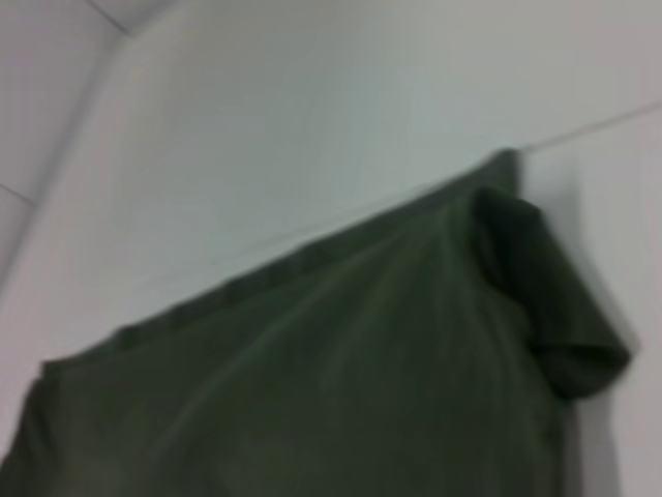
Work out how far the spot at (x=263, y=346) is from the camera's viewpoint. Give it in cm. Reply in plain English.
It's roughly 45.6 cm from the lens.
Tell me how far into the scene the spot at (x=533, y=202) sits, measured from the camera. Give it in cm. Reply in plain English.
Maybe 36.1 cm.
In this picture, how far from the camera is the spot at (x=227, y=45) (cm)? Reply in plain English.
The spot at (x=227, y=45) sits about 81.9 cm away.
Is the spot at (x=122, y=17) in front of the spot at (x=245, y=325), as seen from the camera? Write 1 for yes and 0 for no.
0
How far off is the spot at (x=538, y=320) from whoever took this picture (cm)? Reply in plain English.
Roughly 30.5 cm.
